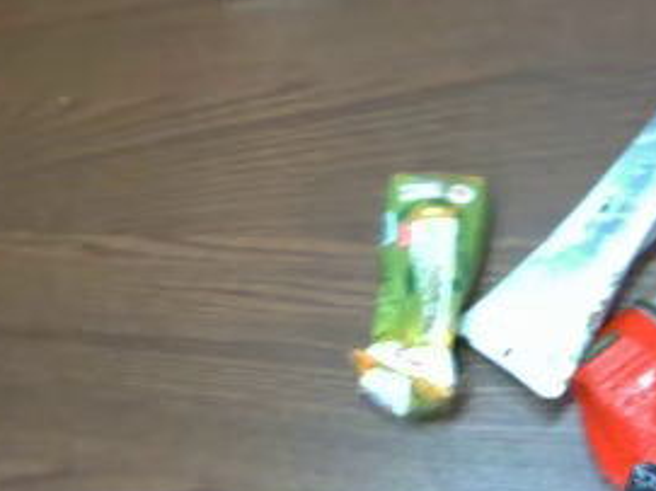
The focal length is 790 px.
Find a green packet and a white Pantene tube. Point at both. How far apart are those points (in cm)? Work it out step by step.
Green packet: pixel (439, 206), depth ≈ 44.0 cm
White Pantene tube: pixel (531, 322), depth ≈ 40.9 cm
Offset in the image plane ≈ 7.3 cm
Depth offset = 44.0 − 40.9 = 3.1 cm
Distance = √(offset in the image plane² + depth offset²) = √(7.3² + 3.1²) = 7.9 cm
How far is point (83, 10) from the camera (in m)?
0.69
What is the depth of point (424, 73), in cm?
53.3
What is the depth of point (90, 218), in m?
0.59
